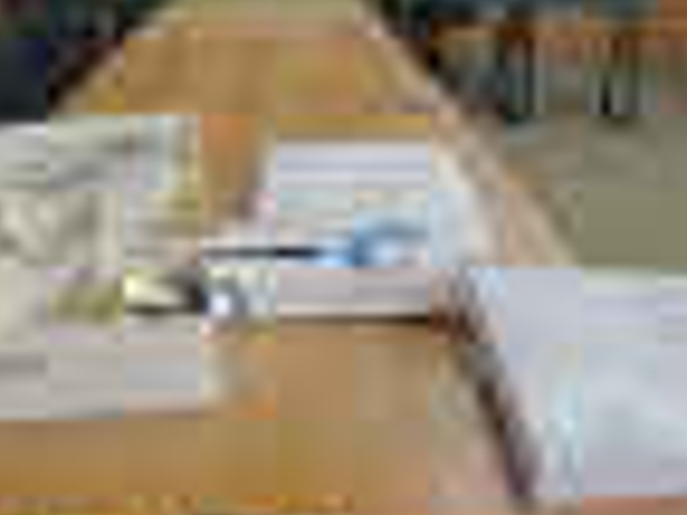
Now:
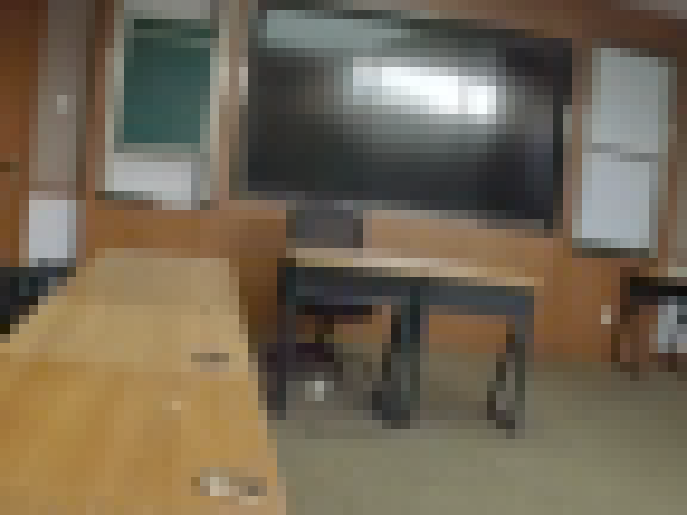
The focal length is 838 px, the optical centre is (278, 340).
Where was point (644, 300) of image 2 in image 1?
out of view
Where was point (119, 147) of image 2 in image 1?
out of view
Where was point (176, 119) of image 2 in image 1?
out of view
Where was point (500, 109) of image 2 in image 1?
out of view
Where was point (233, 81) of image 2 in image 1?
out of view
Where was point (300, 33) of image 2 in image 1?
out of view
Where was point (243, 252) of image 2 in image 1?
out of view
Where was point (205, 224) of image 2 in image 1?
out of view
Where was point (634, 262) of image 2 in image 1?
out of view
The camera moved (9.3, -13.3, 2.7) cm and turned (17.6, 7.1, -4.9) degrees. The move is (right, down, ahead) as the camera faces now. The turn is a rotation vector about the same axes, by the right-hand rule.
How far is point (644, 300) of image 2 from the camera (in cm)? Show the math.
In image 1: out of view, so can't triangulate
Depth by eye: about 584.0 cm
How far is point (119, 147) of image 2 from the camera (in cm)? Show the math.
In image 1: out of view, so can't triangulate
Depth by eye: about 525.9 cm
